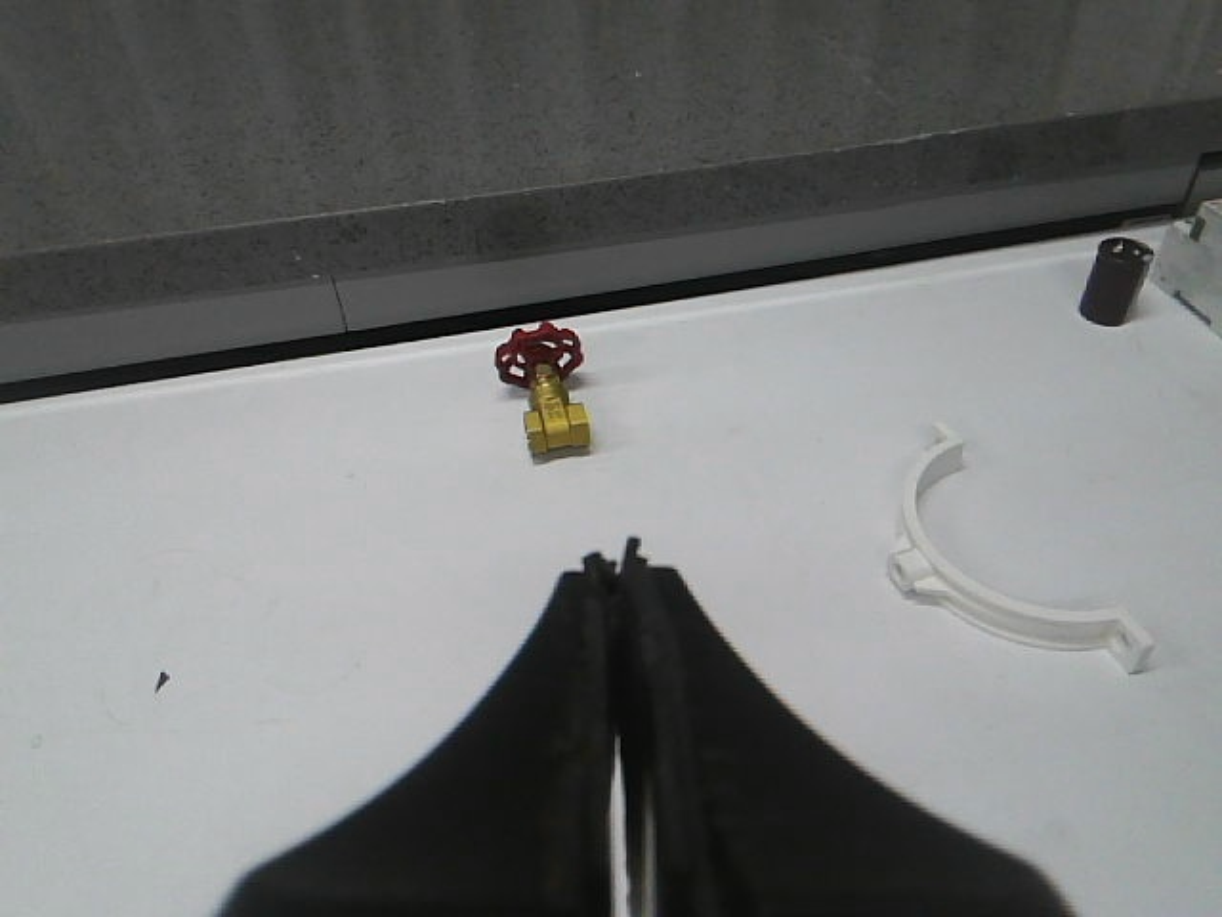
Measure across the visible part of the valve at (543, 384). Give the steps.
Actual span ~ 7.1 cm
Edge pixels: (532, 330), (558, 448)
Span in the image = sqrt((558 - 532)**2 + (448 - 330)**2) = 121 px
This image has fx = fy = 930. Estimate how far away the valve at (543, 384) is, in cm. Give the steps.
Depth = focal length * actual span / span in the image = 930 * 7.1 / 121 = 54.6 cm
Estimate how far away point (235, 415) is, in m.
0.558
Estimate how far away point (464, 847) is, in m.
0.062
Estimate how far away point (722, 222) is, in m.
0.598
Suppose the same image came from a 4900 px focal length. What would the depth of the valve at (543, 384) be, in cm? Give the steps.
Depth = focal length * actual span / span in the image = 4900 * 7.1 / 121 = 287.5 cm
